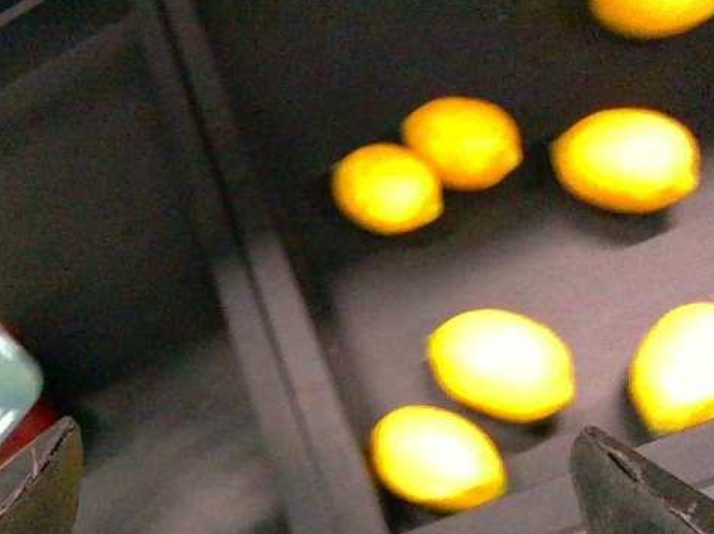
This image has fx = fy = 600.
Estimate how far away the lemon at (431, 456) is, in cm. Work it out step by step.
Physical size ≈ 7.6 cm
Edge pixels: (372, 439), (506, 479)
Apparent size = √((506 − 372)² + (479 − 439)²) = 140 px
Distance = focal length × physical size ÷ apparent size = 600 × 7.6 ÷ 140 = 32.6 cm
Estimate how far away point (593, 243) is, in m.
0.40
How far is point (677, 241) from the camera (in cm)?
38.1
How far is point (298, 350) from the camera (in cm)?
37.8
